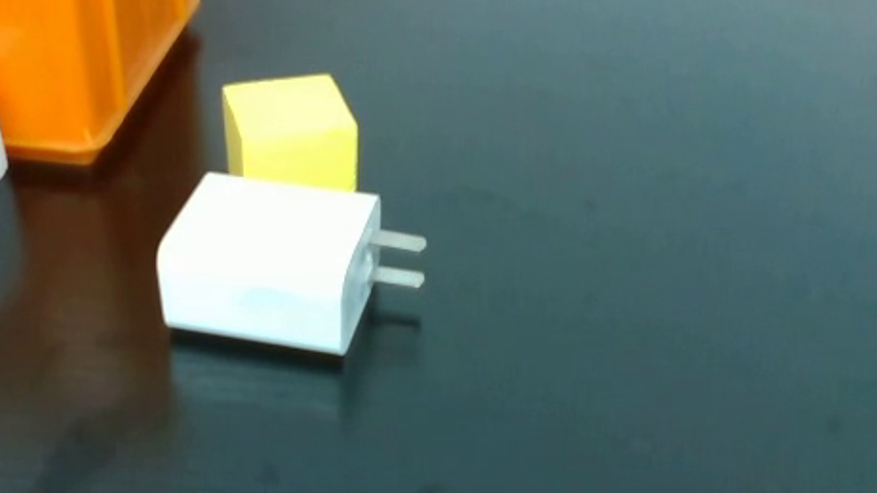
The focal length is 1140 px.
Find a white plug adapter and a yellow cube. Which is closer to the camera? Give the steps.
White plug adapter: pixel (263, 261), depth: about 33.3 cm
Yellow cube: pixel (288, 128), depth: about 37.9 cm
Compare the depths: 33.3 < 37.9
Closer: white plug adapter
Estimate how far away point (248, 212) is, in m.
0.350
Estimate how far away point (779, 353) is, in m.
0.352
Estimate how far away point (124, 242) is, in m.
0.384
